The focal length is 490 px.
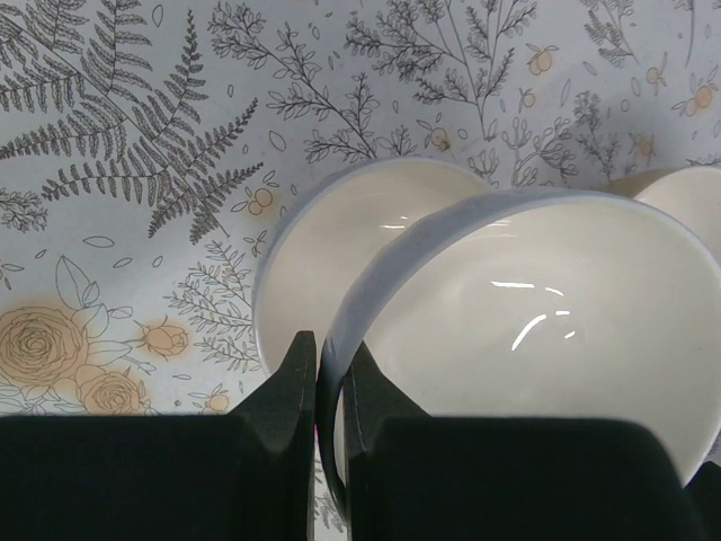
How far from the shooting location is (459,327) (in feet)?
0.556

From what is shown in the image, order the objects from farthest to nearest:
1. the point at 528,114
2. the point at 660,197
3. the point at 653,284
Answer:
the point at 528,114
the point at 660,197
the point at 653,284

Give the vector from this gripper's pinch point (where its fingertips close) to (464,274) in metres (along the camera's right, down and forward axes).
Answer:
(0.043, -0.019, 0.015)

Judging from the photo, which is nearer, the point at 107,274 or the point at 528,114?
the point at 107,274

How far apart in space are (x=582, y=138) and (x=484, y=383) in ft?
0.568

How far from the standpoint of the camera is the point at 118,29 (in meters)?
0.193

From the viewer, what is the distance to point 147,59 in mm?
199

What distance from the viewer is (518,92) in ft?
0.840

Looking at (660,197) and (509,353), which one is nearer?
(509,353)

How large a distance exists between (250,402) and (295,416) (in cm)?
1.2

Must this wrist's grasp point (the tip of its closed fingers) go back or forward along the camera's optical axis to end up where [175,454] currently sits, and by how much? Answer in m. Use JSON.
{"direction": "back", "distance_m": 0.117}

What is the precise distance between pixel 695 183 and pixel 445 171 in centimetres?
11.8

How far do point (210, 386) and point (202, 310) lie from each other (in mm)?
42

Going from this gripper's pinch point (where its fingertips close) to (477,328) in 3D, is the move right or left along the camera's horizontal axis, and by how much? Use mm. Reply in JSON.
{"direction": "right", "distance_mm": 48}

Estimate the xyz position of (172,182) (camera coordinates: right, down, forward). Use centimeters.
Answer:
(-8.5, -4.0, 21.5)

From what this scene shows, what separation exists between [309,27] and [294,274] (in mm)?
112

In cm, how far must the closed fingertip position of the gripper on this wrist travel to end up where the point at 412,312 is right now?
2.9

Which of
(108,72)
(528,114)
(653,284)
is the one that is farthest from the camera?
(528,114)

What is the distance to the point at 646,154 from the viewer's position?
29.3cm

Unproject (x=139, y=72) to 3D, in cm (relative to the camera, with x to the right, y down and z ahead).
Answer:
(-9.3, -8.3, 19.9)

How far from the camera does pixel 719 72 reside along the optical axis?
11.56 inches

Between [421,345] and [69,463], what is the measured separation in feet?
0.466

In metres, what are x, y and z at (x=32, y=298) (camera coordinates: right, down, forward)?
(-0.147, 0.012, 0.209)

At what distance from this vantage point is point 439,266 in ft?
0.525

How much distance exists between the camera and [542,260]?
0.161 m

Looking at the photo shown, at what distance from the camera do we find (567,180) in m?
0.280

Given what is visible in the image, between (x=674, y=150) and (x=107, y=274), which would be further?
(x=674, y=150)
